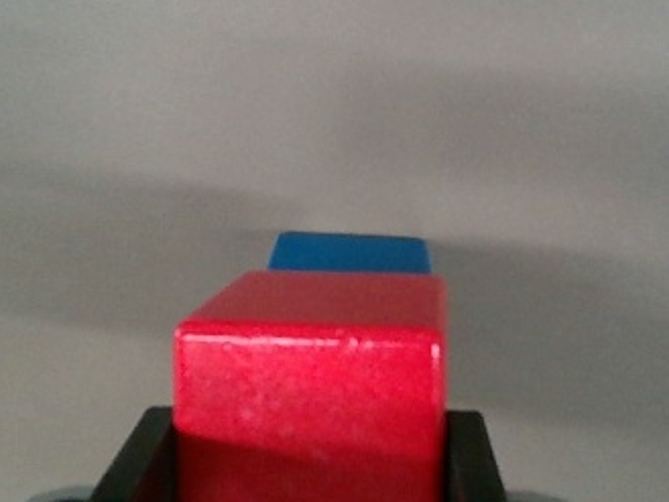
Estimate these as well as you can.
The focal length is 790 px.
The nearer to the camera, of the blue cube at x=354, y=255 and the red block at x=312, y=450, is the red block.
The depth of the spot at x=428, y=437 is 15 centimeters.
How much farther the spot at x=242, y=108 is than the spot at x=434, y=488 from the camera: 10 centimeters.
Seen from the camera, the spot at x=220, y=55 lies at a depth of 25 centimeters.
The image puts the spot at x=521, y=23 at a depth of 24 centimeters.
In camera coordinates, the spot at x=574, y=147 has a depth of 25 centimeters.
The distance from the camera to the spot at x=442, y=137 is 25 centimeters.
